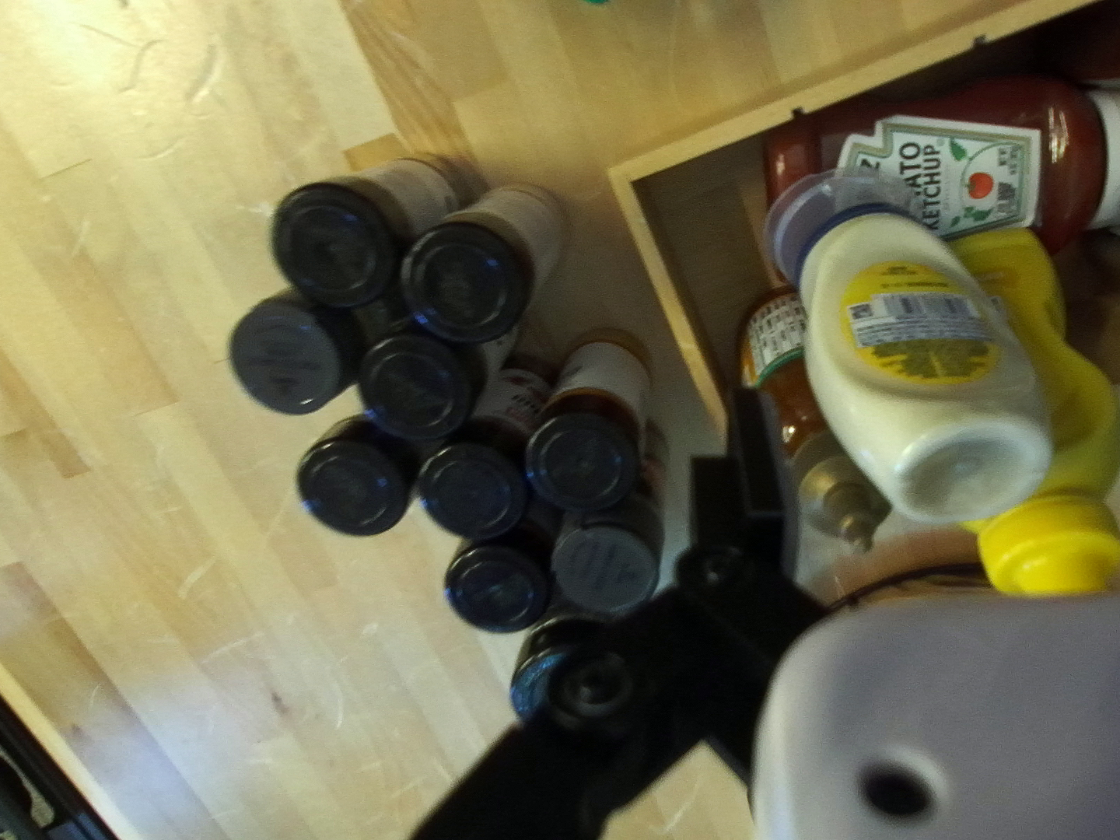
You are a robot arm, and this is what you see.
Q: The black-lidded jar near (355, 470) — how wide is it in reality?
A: ~4.4cm
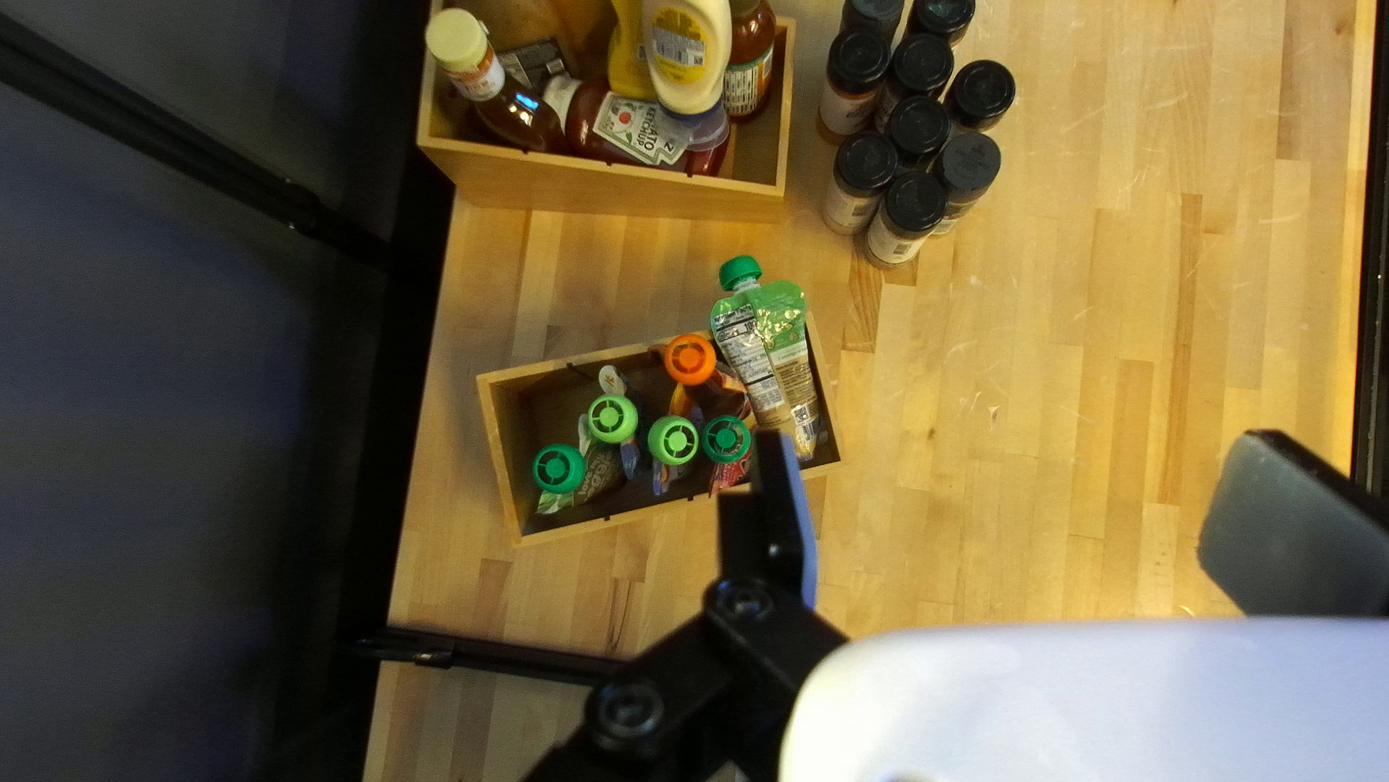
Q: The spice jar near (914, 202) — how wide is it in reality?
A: ~4.0cm
